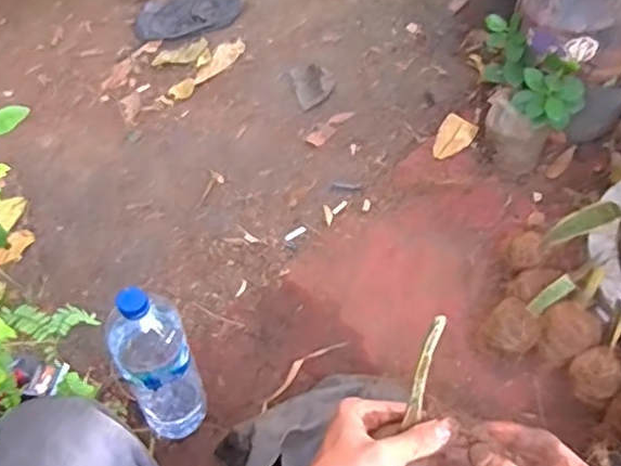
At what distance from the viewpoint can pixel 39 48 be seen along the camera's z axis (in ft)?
4.430

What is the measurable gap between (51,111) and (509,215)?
89.8cm

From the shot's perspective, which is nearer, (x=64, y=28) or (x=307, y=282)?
(x=307, y=282)

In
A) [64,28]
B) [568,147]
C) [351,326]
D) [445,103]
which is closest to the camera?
[351,326]

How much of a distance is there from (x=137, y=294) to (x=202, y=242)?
40.8cm

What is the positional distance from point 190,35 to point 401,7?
46.3 cm

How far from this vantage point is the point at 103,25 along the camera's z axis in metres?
1.379

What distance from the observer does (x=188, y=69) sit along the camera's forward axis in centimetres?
129.4

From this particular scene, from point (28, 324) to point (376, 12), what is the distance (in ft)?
3.584

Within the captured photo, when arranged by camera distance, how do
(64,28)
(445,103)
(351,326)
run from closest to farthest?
1. (351,326)
2. (445,103)
3. (64,28)

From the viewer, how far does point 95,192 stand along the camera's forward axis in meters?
1.112

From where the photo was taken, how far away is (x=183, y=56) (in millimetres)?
1314

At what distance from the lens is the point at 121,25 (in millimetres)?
1367

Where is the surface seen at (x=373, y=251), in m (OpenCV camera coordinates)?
(0.101, 0.029, 1.032)

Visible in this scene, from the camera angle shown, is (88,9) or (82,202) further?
(88,9)

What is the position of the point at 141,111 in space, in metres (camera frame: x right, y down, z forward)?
(-0.334, -0.242, 1.244)

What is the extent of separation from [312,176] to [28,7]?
0.864 metres

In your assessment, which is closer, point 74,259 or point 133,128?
point 74,259

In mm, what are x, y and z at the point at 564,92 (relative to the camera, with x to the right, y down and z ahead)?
(388, -216, 965)

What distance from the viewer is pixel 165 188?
1112 mm

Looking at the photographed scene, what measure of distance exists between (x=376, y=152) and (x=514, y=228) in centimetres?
28.2

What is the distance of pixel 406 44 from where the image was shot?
128.8 cm

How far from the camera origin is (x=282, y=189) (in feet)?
3.624
